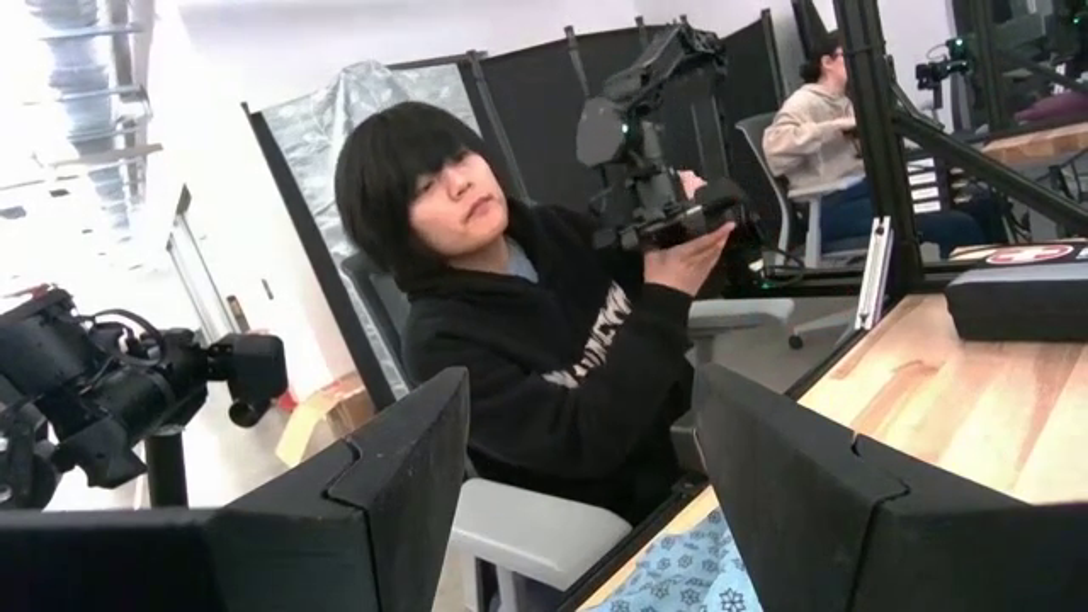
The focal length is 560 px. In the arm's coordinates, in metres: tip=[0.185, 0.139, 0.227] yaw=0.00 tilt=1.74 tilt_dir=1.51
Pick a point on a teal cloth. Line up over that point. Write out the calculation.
Teal cloth: at (689, 578)
Spot straight below the gripper: below the image
Offset right in the image ≈ 0.013 m
Offset up in the image ≈ 0.217 m
Image right, in the arm's axes = (cos(yaw), sin(yaw)) = (cos(0.00), sin(0.00)) = (1.000, 0.000)
Image up, in the arm's axes = (-sin(yaw), cos(yaw)) = (0.000, 1.000)
Move = offset right * image right + offset up * image up = 0.013 * (1.000, 0.000) + 0.217 * (0.000, 1.000) = (0.013, 0.217) m
Target = tip + move = (0.185, 0.139) + (0.013, 0.217) = (0.198, 0.356) m
Distance to move = sqrt(0.013^2 + 0.217^2) = 0.217 m
Lined up to begin with (within 0.02 m)? 0.217 >= 0.02, so no
